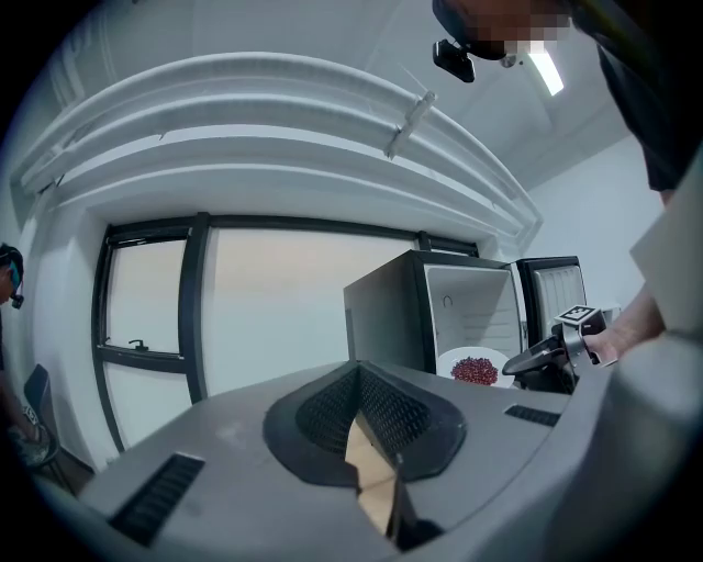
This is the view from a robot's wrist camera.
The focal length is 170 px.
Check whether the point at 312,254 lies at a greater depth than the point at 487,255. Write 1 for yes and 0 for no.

0

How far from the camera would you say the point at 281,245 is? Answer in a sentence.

The camera is 99.8 cm from the point at 281,245.

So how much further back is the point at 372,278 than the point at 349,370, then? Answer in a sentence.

The point at 372,278 is 25.2 cm farther back.

